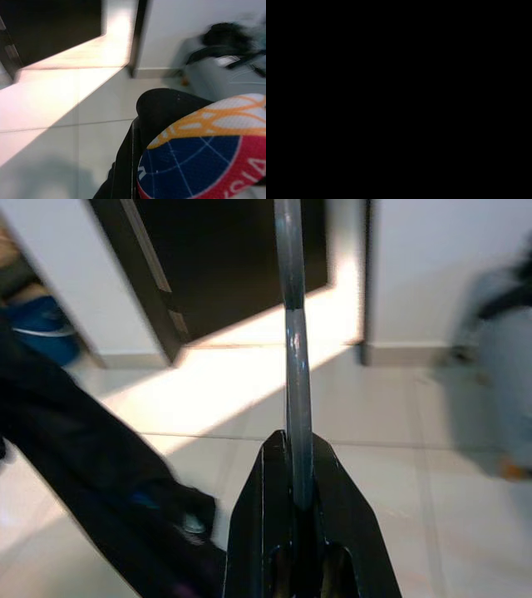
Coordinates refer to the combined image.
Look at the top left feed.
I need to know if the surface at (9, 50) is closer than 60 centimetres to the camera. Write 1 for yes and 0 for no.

0

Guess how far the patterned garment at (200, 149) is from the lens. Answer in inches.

That's 2.4 inches.

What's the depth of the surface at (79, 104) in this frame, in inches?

About 40.6 inches.

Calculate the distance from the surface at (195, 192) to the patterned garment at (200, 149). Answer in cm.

approx 1.5 centimetres

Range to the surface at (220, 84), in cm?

79.0 centimetres.

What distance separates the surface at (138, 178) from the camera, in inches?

Close to 2.7 inches.

